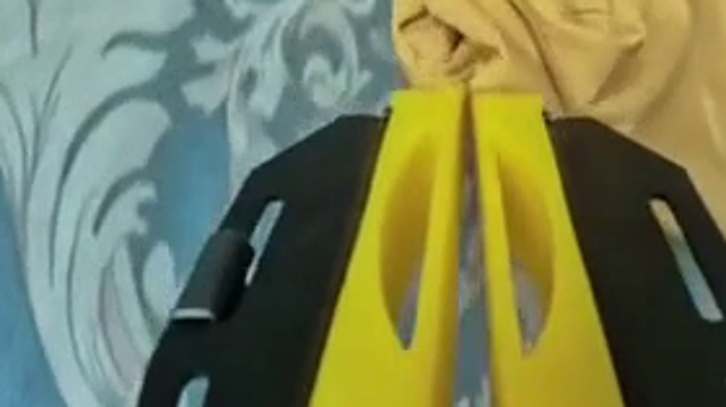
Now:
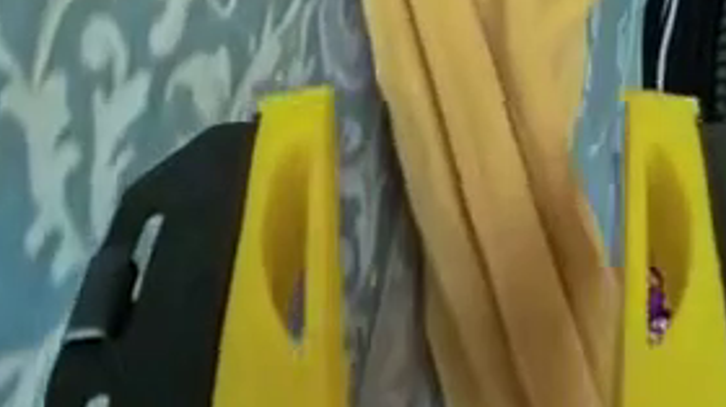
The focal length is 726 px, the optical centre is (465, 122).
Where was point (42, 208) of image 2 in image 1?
out of view
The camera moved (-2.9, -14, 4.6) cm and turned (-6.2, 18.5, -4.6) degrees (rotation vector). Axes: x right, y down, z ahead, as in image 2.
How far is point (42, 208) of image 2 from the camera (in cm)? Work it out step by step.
In image 1: out of view, so can't triangulate
Estimated depth ~ 17.6 cm
